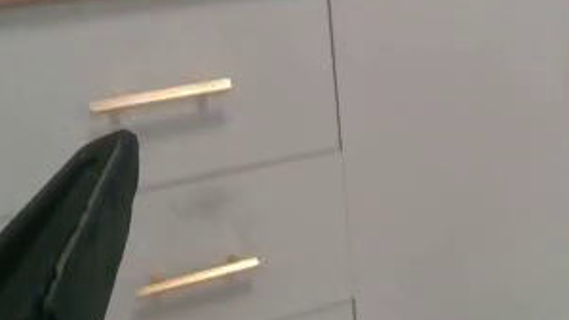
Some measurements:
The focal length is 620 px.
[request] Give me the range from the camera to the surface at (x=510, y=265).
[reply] 892 mm
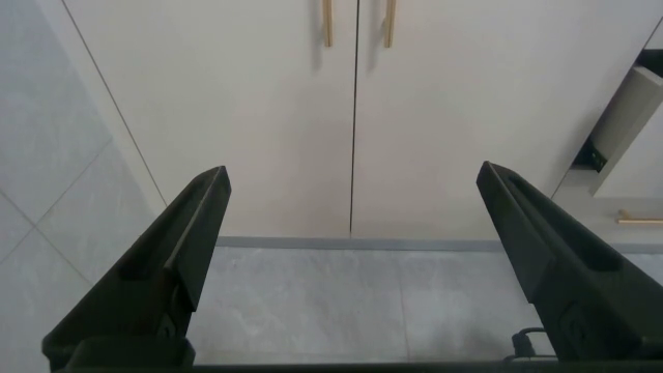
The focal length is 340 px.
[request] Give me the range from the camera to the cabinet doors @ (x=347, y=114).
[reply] 538 mm
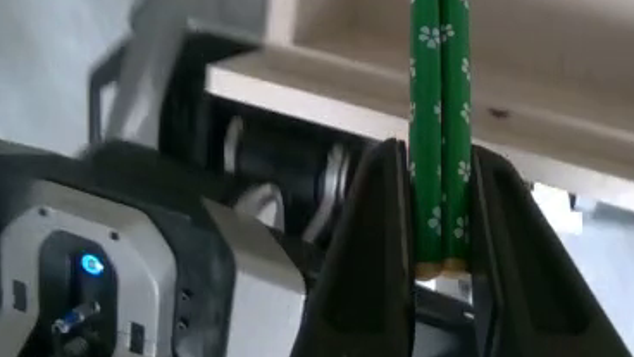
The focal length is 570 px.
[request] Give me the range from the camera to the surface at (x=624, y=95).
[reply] 436 mm
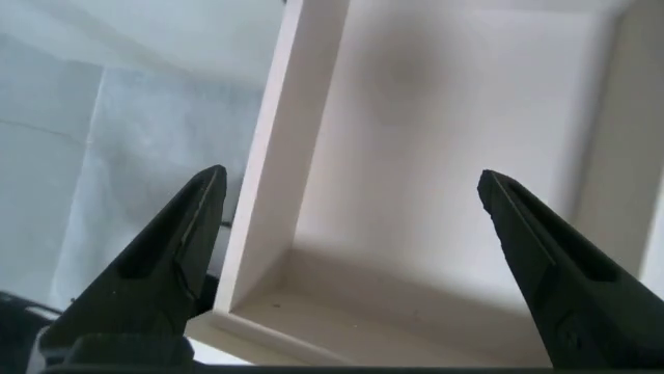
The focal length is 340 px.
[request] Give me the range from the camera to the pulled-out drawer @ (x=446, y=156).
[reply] 434 mm
